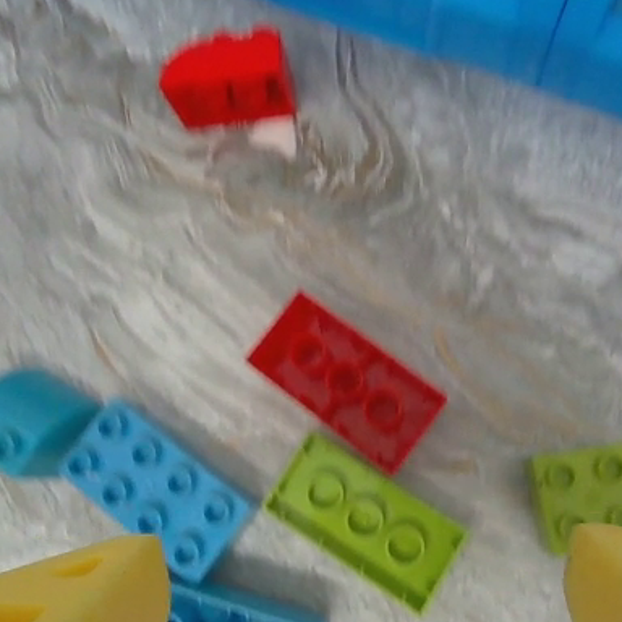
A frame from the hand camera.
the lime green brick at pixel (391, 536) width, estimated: 0.03 metres.
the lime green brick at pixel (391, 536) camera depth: 0.21 metres.
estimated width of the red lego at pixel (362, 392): 0.03 metres.
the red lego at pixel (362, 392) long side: 0.06 metres.
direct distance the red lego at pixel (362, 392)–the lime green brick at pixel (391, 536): 0.05 metres.
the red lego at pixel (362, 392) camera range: 0.21 metres.
